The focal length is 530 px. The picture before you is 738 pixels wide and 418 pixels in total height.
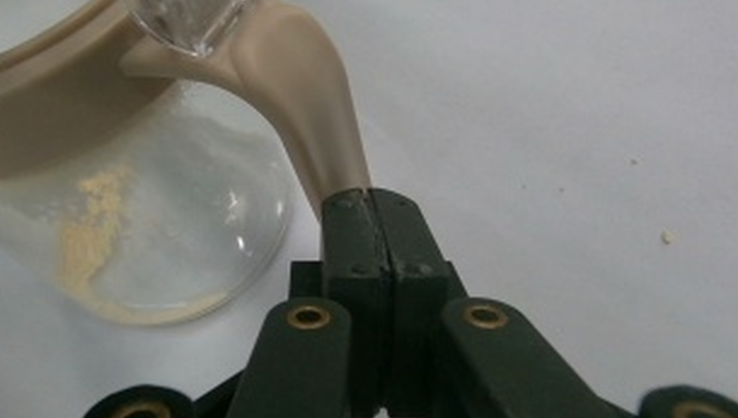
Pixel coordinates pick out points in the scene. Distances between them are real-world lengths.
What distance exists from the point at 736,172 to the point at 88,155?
0.549 feet

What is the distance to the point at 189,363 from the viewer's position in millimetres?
142

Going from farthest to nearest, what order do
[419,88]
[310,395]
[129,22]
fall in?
[419,88] → [129,22] → [310,395]

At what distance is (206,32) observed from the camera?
0.073 meters

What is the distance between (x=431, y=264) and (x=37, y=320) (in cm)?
13.7

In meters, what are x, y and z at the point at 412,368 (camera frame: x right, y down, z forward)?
(0.006, 0.023, 0.076)

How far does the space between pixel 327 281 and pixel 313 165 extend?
18 mm

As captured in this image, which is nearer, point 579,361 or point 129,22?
point 129,22

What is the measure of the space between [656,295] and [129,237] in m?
0.154

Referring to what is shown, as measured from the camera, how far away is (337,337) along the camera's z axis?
0.212ft

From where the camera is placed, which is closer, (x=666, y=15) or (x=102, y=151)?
(x=102, y=151)

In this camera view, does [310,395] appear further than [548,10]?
No

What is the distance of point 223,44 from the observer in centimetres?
7.4

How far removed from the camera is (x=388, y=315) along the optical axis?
0.247 ft

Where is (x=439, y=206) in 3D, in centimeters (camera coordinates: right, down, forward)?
(2.1, -0.1, 16.1)

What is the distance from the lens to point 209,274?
156mm

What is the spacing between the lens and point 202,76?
7.8 centimetres

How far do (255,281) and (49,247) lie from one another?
0.074 meters

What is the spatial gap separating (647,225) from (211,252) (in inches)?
4.95

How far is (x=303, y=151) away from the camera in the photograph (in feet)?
0.264

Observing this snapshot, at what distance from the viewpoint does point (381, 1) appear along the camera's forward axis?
0.214 meters

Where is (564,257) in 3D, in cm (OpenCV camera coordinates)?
(5.3, 1.3, 14.9)

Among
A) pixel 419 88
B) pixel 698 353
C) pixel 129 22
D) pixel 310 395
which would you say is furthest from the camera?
pixel 419 88
